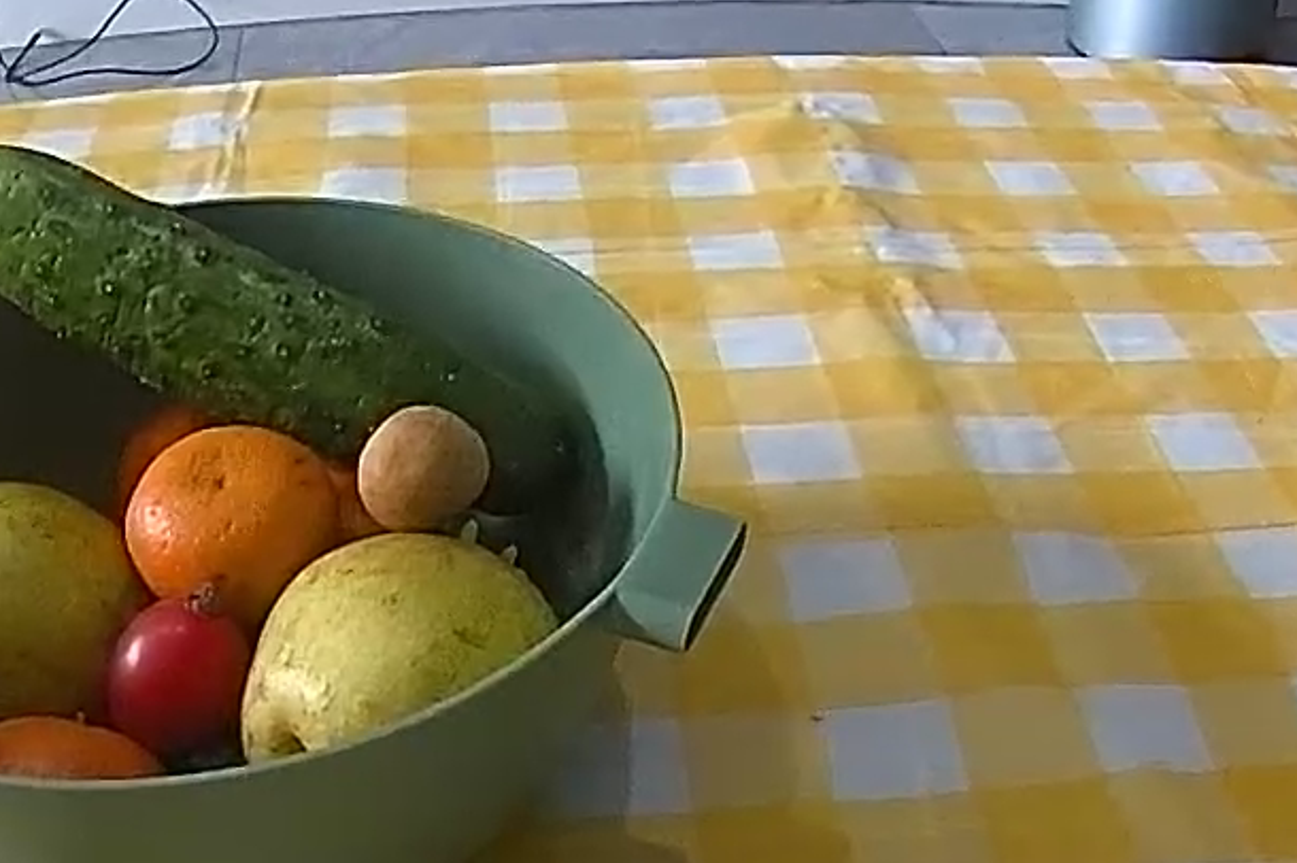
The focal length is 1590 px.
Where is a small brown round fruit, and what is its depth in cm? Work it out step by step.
Location: (424, 462)
Edge pixels: (356, 468), (490, 468)
Size in pixels = 490 - 356 = 134 px
Actual size ≈ 2.7 cm
Depth = focal length · actual size / size in pixels = 1590 · 2.7 / 134 = 32.0 cm
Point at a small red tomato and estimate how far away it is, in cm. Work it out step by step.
Location: (177, 672)
Edge pixels: (107, 669), (241, 693)
Size in pixels = √((241 - 107)² + (693 - 669)²) = 136 px
Actual size ≈ 2.7 cm
Depth = focal length · actual size / size in pixels = 1590 · 2.7 / 136 = 31.6 cm
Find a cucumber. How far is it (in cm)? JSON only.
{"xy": [186, 311], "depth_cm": 34.1}
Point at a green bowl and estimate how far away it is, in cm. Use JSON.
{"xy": [222, 823], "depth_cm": 24.9}
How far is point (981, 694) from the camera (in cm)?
35.8
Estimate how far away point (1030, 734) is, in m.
0.348
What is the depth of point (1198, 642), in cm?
36.9
